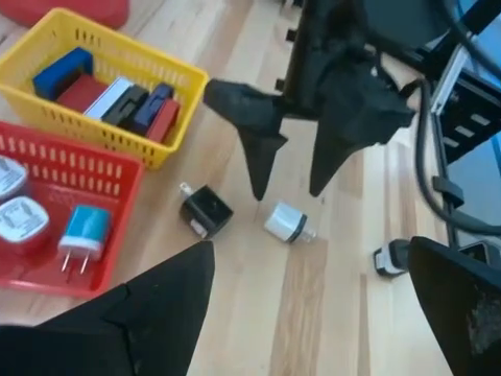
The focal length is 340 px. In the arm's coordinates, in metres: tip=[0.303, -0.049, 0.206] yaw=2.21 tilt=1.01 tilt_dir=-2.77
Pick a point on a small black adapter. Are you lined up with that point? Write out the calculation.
Small black adapter: pixel (206, 210)
Going straight down, the gripper lands at: (192, 354)
Gap right in the image ≈ -0.012 m, after correcting for the viewing angle (in raw pixels, the point is right of the landing spot)
Gap up in the image ≈ 0.114 m
Image right, in the arm's axes = (cos(yaw), sin(yaw)) = (cos(2.21), sin(2.21)) = (-0.597, 0.803)
Image up, in the arm's axes = (-sin(yaw), cos(yaw)) = (-0.803, -0.597)
Move = gap right * image right + gap up * image up = -0.012 * (-0.597, 0.803) + 0.114 * (-0.803, -0.597) = (-0.084, -0.078) m
New position = tip + move = (0.303, -0.049) + (-0.084, -0.078) = (0.219, -0.127) m
Distance to move = sqrt((-0.084)^2 + (-0.078)^2) = 0.115 m
Lined up (within 0.02 m)? 0.115 >= 0.02, so no
